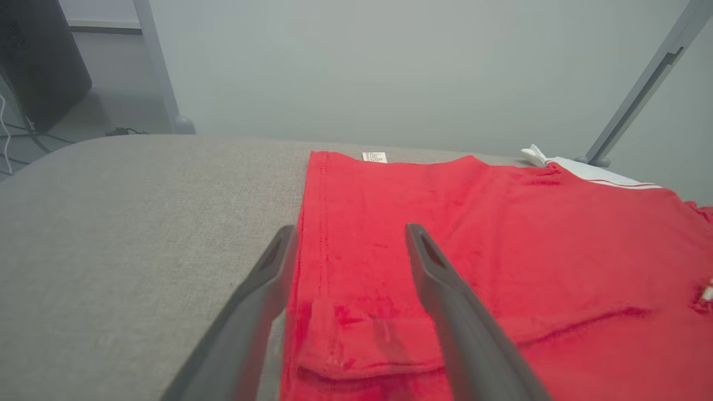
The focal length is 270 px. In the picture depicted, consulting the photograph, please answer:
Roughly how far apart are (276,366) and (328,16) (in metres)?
0.477

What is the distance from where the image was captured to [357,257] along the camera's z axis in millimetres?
177

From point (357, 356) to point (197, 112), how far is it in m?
0.576

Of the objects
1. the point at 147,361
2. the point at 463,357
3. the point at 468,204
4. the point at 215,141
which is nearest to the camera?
the point at 463,357

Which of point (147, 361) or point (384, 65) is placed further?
point (384, 65)

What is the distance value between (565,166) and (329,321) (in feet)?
1.111

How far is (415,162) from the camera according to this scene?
0.296 metres

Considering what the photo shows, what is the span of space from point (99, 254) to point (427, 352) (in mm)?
204

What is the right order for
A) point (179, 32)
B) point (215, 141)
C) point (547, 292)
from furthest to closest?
point (179, 32)
point (215, 141)
point (547, 292)

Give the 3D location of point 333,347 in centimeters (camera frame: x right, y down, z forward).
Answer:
(-1.0, 7.2, 12.7)

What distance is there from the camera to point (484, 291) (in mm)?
161

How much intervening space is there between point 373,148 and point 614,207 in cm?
24.4

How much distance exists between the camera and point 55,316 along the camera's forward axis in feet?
0.445

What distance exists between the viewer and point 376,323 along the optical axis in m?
0.142

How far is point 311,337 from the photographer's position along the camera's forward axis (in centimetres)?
13.0

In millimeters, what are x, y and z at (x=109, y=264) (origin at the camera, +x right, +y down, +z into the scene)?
(-150, 43, 163)

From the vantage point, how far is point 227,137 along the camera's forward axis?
30.7cm

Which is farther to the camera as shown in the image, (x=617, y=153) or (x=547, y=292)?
(x=617, y=153)

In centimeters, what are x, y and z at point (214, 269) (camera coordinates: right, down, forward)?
(-8.5, 4.6, 16.5)

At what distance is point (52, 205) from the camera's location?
19.9 cm

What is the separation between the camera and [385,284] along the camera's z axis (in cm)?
16.4

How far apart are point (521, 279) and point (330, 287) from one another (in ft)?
0.397
